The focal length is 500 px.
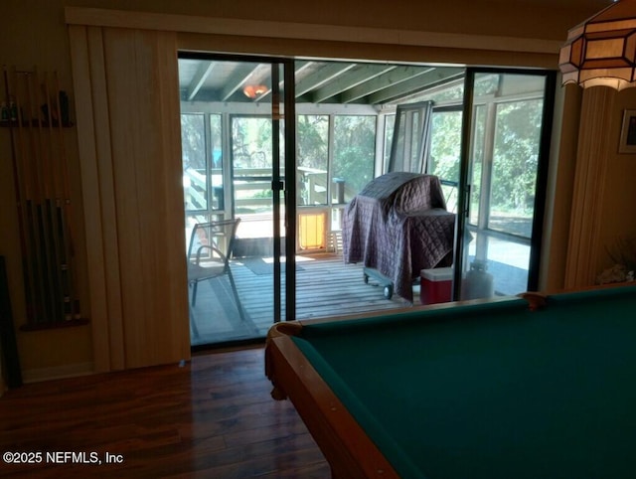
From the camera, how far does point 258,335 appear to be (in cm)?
376

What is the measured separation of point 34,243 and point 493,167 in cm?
342

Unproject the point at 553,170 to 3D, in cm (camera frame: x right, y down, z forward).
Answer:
(192, -57, 407)

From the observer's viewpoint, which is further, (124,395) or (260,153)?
(260,153)

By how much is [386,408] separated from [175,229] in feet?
7.36

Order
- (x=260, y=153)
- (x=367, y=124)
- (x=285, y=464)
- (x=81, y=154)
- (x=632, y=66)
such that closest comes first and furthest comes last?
(x=632, y=66), (x=285, y=464), (x=81, y=154), (x=260, y=153), (x=367, y=124)

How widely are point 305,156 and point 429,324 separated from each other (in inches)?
207

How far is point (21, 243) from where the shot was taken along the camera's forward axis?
294 cm

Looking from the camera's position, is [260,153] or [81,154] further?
[260,153]

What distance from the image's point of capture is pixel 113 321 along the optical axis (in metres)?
3.18

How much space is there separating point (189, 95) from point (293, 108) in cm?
70

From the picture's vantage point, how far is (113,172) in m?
3.02

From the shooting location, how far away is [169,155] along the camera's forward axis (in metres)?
3.13

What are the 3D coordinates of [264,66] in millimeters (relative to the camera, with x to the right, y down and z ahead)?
(-361, -1177, 3377)

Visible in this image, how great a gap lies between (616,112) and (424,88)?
8.75 feet

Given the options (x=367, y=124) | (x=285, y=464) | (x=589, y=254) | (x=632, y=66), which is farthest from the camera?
(x=367, y=124)

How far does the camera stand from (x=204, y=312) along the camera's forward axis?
3674 mm

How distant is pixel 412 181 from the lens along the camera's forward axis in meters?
5.04

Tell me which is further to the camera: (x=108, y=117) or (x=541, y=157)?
(x=541, y=157)

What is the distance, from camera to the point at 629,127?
4047mm

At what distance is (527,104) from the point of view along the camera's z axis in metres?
4.06

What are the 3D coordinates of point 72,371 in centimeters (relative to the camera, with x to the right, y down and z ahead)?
(-157, 84, 319)

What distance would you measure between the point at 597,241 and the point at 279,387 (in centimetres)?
355
